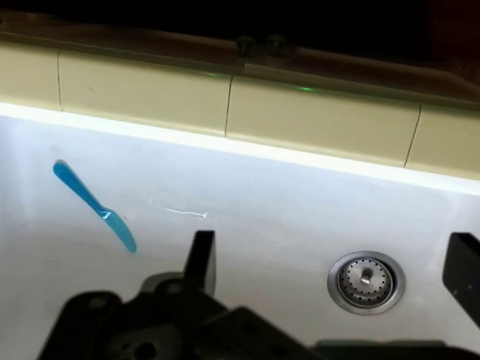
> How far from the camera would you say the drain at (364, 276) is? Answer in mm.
629mm
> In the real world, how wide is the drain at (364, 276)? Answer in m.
0.111m
